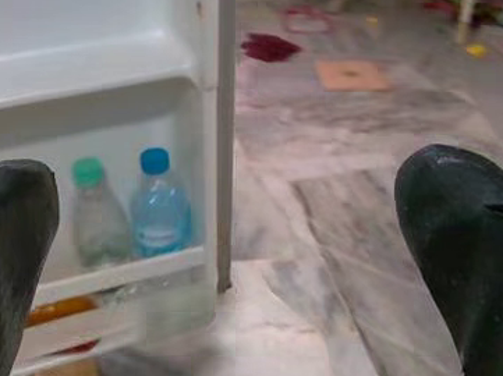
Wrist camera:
Would the blue cap at (155, 159) have a bigger row number than the bottle at (102, 233) in an image array where row 0 is the top?
no
If objects in the photo were listed from top to bottom, which of the blue cap at (155, 159) or the bottle at (102, 233) would come later?
the bottle
Someone sharing the camera's viewpoint is told to glance toward the green cap at (87, 169). With 12 o'clock straight ahead, should they glance nearer 9 o'clock or 3 o'clock?
9 o'clock
If this photo were flipped vertically, which side would the bottle at (102, 233) be on, right or left?
left
